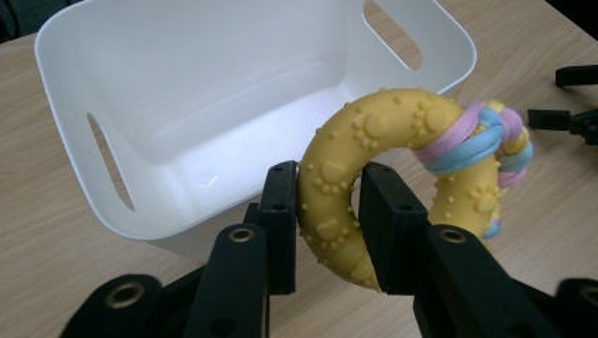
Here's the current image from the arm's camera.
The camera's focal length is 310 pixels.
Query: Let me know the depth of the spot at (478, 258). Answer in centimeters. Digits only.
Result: 6.3
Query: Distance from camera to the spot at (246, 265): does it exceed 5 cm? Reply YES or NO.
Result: YES
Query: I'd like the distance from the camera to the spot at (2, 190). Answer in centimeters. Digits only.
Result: 29.8
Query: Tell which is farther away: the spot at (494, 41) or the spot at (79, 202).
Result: spot at (494, 41)
